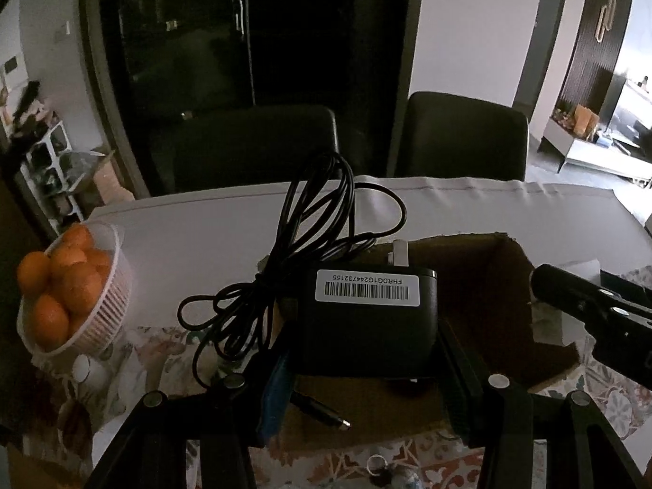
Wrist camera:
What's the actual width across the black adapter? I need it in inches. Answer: 2.0
